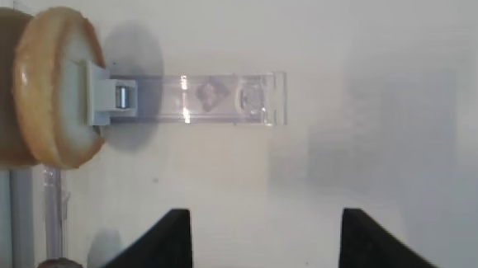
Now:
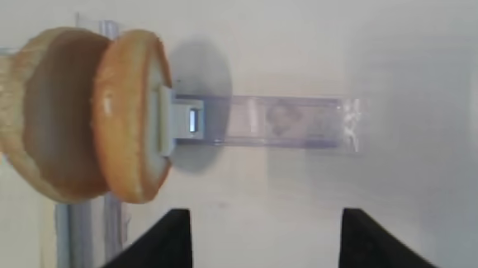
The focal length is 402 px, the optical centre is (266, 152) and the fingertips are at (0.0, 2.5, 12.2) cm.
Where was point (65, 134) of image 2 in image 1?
out of view
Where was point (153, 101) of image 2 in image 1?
[75, 72]
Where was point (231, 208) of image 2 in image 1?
[165, 182]
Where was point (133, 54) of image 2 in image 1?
[50, 24]
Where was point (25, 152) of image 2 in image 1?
out of view
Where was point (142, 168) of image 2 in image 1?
[56, 128]
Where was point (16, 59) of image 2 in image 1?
out of view
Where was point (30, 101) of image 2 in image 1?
out of view
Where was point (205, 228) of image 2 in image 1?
[141, 202]
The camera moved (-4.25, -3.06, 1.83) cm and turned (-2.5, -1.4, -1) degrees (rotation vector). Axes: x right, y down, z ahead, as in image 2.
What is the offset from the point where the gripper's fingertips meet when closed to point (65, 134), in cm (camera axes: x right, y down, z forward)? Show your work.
In image 1: out of view, so can't triangulate
Depth by eye ≈ 19.8 cm
Right of the camera = (x - centre x) * depth / focal length = (65 - 266) * 19.8 / 402 = -9.9 cm
Down from the camera = (y - centre y) * depth / focal length = (134 - 152) * 19.8 / 402 = -0.9 cm
Offset = (right, down, depth) - fingertips = (-9.9, -0.9, 19.8) - (0.0, 2.5, 12.2) = (-9.9, -3.4, 7.6) cm
Between the fingers? no
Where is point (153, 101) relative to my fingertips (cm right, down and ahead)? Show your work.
In image 1: (75, 72)
Lens distortion: small
With the camera's turn undone = (75, 72) rotated by (2.5, 1.4, 1) degrees = (87, 51)
Parallax in x = 87 - 153 = -66 px
Pixels from centre = 87 - 266 = -179 px
Depth = (focal length * move right - pixels from centre * move ahead) / parallax = (402 * (-4.25) - (-179) * 1.83) / (-66) = (-1708.5 - (-327.57)) / (-66) = -1380.93 / (-66) = 20.9 cm
Right of the camera = (x - centre x) * depth / focal length = (153 - 266) * 20.9 / 402 = -5.9 cm
Down from the camera = (y - centre y) * depth / focal length = (101 - 152) * 20.9 / 402 = -2.7 cm
Offset = (right, down, depth) - fingertips = (-5.9, -2.7, 20.9) - (0.0, 2.5, 12.2) = (-5.9, -5.2, 8.7) cm
Between the fingers? no
